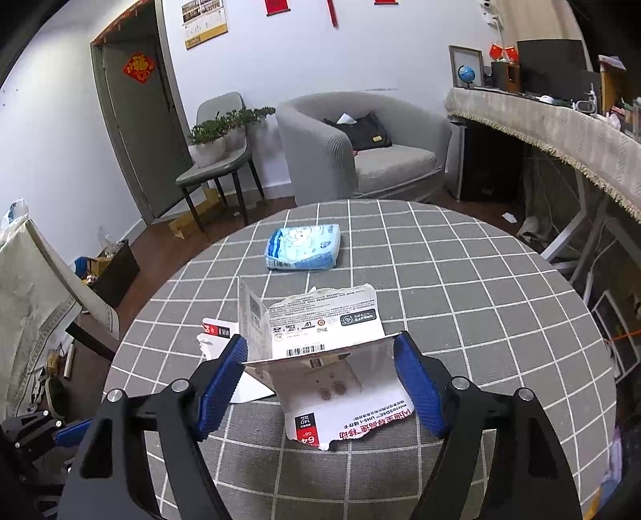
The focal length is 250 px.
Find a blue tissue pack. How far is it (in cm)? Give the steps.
Location: (305, 242)
Endpoints: (265, 249), (339, 246)
Size in the image = √((339 − 265)² + (249 − 246)²) = 74 px
True size ≈ 7.7 cm
Depth = focal length × true size ÷ size in the image = 250 × 7.7 ÷ 74 = 26.0 cm
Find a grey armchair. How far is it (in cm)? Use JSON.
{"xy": [361, 152], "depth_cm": 104.9}
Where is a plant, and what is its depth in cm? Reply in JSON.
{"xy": [210, 132], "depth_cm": 102.0}
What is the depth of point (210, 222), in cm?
161.7
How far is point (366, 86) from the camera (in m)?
1.145
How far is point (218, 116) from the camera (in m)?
1.190
